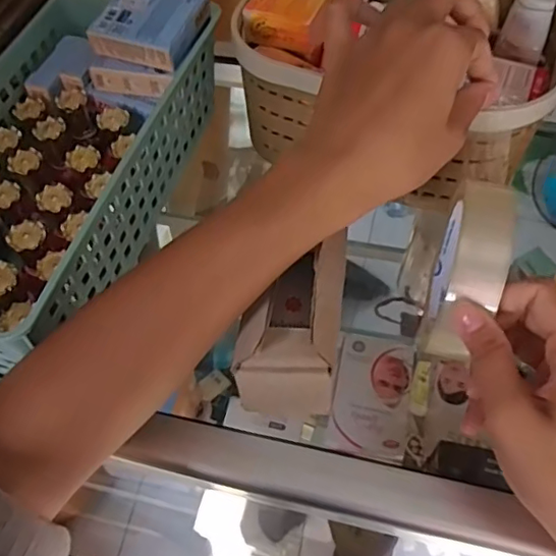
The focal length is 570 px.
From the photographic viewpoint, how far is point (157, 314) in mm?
263

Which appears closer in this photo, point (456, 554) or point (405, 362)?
point (405, 362)

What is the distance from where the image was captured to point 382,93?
0.861 feet

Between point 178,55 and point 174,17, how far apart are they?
2.8 cm

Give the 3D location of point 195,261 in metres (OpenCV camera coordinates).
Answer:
(-0.039, -0.007, 0.259)

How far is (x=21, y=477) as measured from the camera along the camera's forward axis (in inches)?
9.99

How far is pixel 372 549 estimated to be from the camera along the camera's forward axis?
1.188 metres

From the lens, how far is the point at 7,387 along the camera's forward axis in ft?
0.873

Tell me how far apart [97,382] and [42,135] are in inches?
7.93

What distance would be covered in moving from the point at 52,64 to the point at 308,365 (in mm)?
314

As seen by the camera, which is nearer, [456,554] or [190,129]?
[190,129]

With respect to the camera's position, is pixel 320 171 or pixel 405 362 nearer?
pixel 320 171

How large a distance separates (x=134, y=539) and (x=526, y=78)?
1.200 m

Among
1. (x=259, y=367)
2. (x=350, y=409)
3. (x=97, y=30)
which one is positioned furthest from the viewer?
(x=350, y=409)

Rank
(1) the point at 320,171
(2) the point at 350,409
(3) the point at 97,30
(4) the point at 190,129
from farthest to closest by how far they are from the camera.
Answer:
(2) the point at 350,409 > (4) the point at 190,129 > (3) the point at 97,30 > (1) the point at 320,171

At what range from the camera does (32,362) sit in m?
0.267

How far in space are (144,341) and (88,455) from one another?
2.51 inches

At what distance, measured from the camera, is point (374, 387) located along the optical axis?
55.7 centimetres

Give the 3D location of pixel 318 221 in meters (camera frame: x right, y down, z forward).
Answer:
(0.018, -0.026, 0.261)

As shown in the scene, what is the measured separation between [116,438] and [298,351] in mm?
100

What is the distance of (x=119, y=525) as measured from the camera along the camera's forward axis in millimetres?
1226

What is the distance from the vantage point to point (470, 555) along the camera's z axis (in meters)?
1.178

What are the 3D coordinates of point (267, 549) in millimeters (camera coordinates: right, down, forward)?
(-27, 583, 1217)
